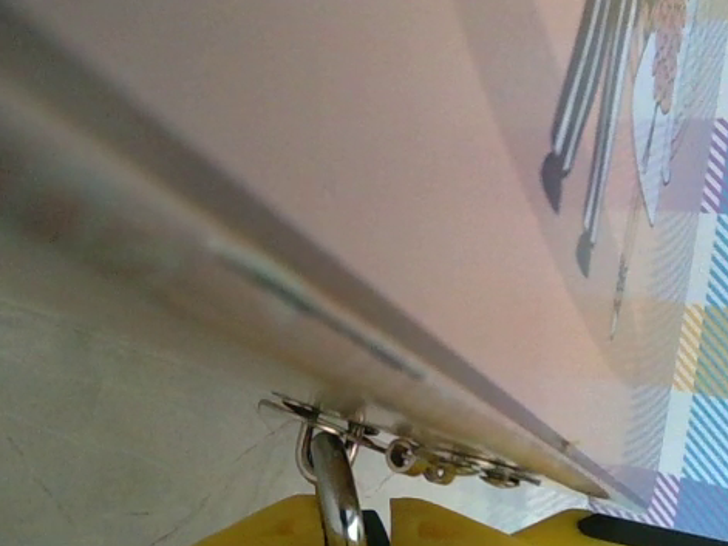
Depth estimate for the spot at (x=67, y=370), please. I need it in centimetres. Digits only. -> 10.5
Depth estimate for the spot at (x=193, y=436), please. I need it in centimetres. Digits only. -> 13.2
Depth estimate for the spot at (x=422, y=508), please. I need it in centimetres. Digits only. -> 8.3
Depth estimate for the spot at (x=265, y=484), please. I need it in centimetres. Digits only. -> 15.5
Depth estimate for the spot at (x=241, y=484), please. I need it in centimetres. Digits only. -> 14.8
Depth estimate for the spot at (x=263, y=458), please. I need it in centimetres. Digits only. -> 15.4
